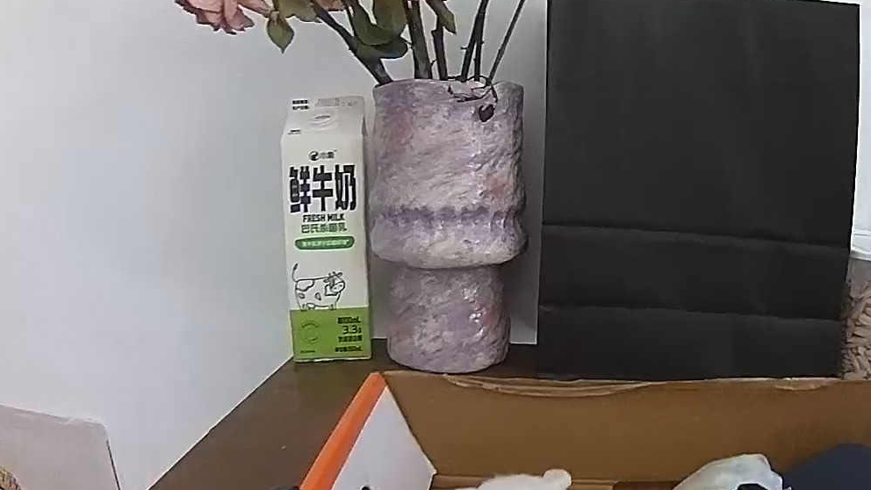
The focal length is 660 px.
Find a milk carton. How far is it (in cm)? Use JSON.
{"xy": [322, 143], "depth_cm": 53.1}
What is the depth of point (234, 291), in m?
0.681
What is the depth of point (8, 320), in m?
0.729
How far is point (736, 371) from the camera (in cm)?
53.3
